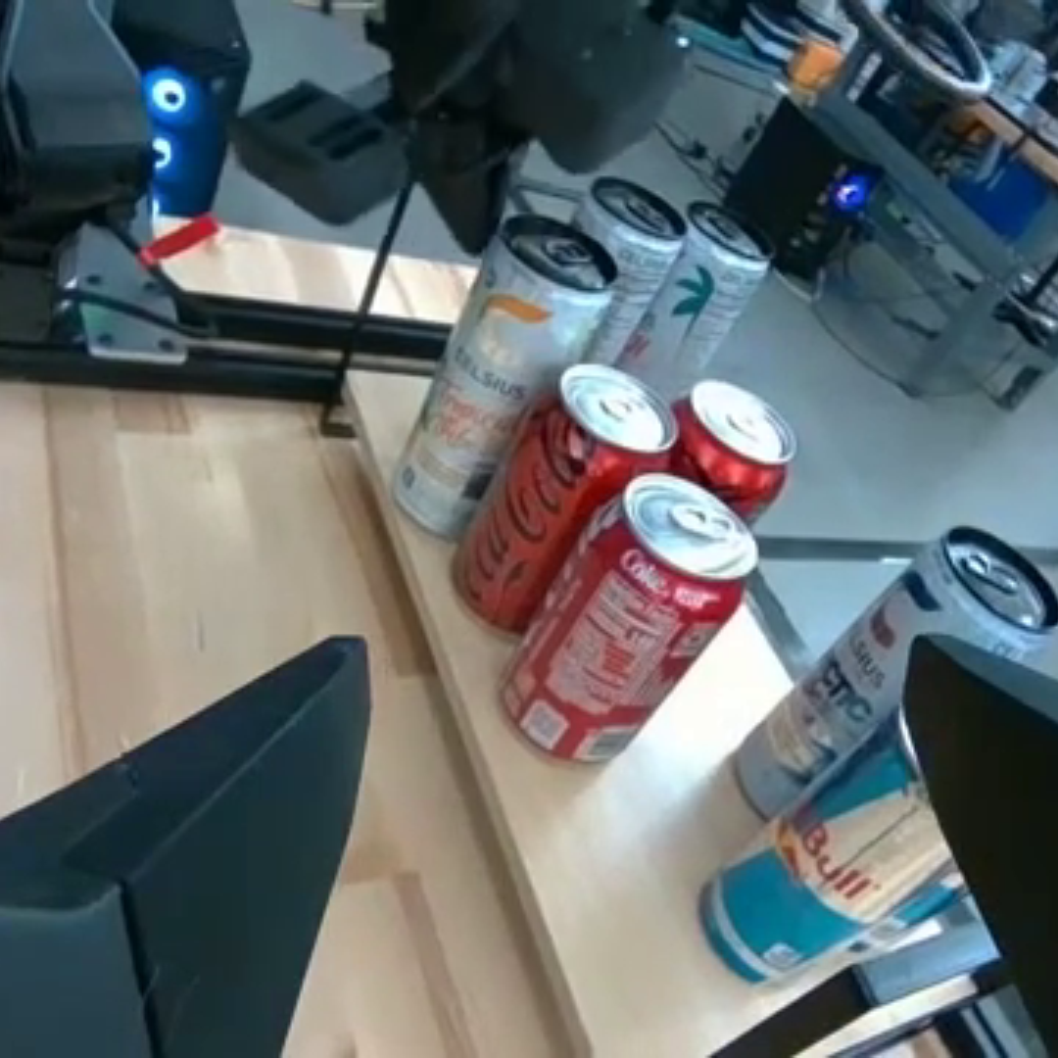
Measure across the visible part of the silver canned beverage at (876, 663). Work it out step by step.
Actual size ~ 15.4 cm
Edges: (742, 745), (1033, 568)
Size in pixels = sqrt((1033 - 742)**2 + (745 - 568)**2) = 341 px
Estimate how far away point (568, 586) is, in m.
0.377
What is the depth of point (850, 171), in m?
3.282
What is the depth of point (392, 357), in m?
0.648
